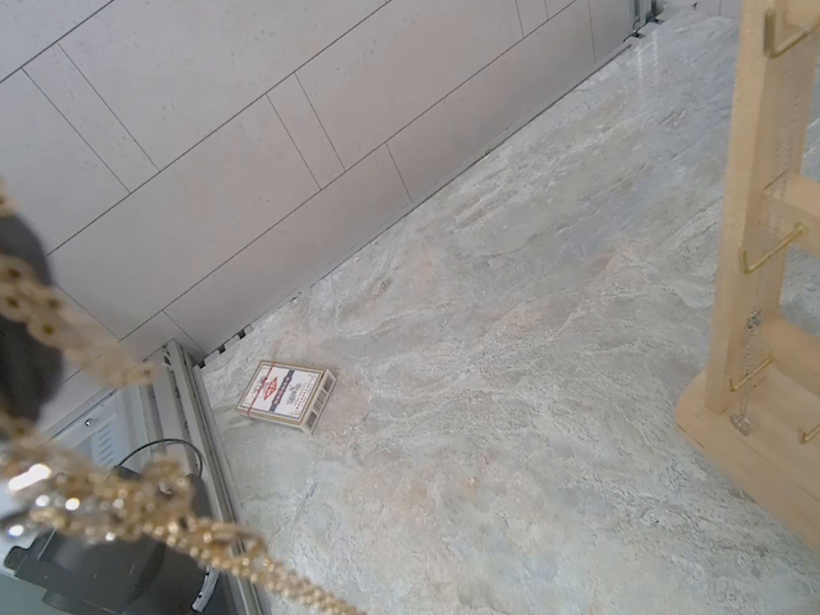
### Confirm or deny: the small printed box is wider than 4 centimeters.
yep

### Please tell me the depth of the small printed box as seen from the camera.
53.8 centimeters

